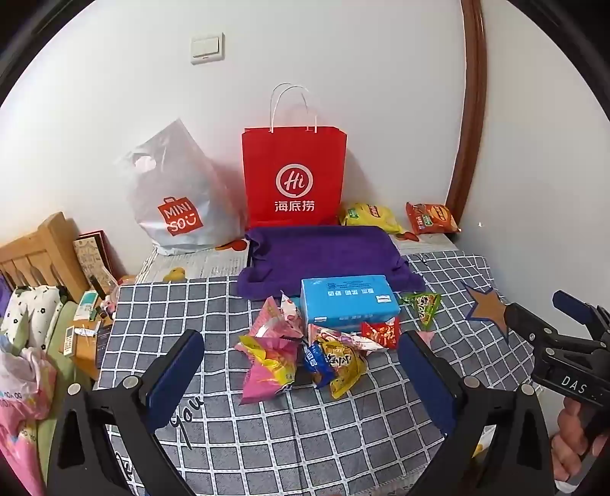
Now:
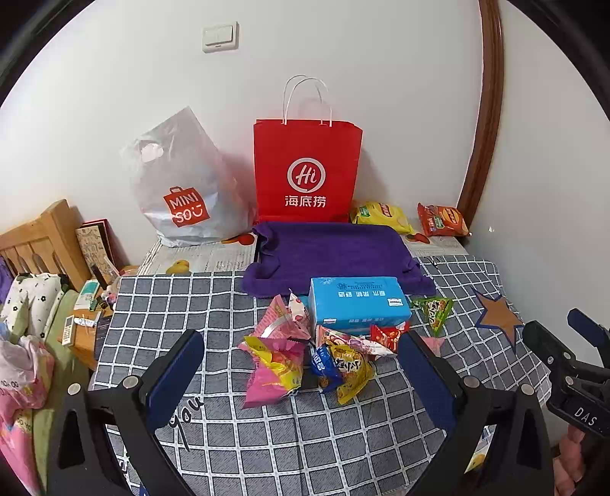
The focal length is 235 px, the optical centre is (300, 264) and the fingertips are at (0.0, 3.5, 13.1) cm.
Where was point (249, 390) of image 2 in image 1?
[246, 387]
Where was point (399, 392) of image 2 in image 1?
[391, 385]
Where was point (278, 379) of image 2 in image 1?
[272, 375]
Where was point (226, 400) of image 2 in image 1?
[224, 398]
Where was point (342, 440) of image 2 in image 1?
[338, 433]
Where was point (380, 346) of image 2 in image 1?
[370, 341]
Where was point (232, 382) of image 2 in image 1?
[230, 381]
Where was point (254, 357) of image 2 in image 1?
[250, 356]
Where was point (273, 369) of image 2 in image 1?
[267, 366]
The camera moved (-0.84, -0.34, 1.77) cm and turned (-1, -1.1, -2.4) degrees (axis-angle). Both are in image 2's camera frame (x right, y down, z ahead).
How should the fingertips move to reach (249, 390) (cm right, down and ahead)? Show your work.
Match in image 1: (246, 387)
Lens distortion: too large to triangulate
Estimated depth: about 23.7 cm
Right of the camera: about -5.8 cm
Down from the camera: about 14.4 cm
Offset = (right, down, depth) - fingertips = (-5.8, 14.4, 23.7) - (0.0, 3.5, 13.1) = (-5.8, 10.9, 10.6) cm
Between the fingers? no
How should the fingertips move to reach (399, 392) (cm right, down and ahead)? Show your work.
Match in image 1: (391, 385)
Lens distortion: too large to triangulate
Estimated depth: about 27.9 cm
Right of the camera: about 14.1 cm
Down from the camera: about 18.3 cm
Offset = (right, down, depth) - fingertips = (14.1, 18.3, 27.9) - (0.0, 3.5, 13.1) = (14.1, 14.8, 14.8) cm
Between the fingers? no
